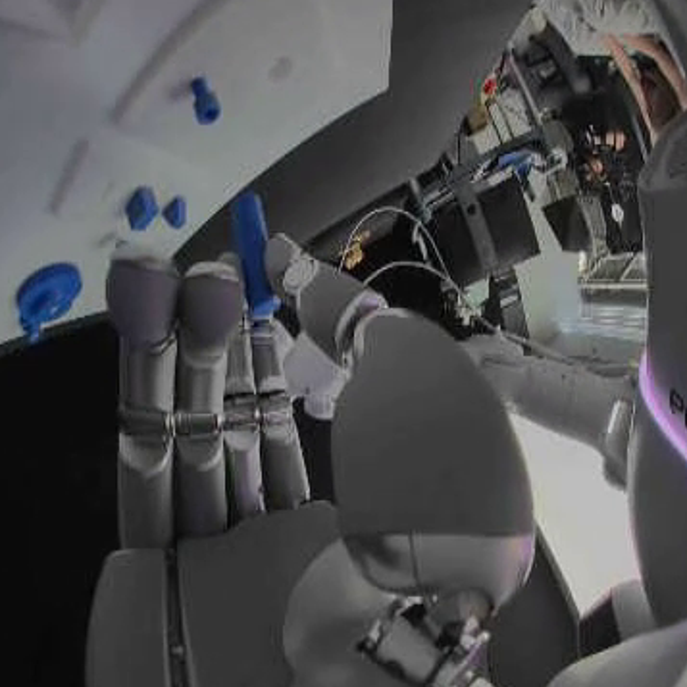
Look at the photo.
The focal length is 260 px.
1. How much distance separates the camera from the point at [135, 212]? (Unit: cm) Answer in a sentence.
That's 13.3 cm.
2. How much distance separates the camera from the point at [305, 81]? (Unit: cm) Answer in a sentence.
That's 14.5 cm.
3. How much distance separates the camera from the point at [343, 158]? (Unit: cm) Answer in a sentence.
That's 31.1 cm.
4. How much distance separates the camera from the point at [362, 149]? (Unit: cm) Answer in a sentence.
That's 31.3 cm.
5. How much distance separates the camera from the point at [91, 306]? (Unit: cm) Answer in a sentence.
That's 21.2 cm.
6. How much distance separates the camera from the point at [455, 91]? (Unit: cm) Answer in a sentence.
That's 25.2 cm.
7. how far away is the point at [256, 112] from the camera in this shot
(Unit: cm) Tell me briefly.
14.8 cm.
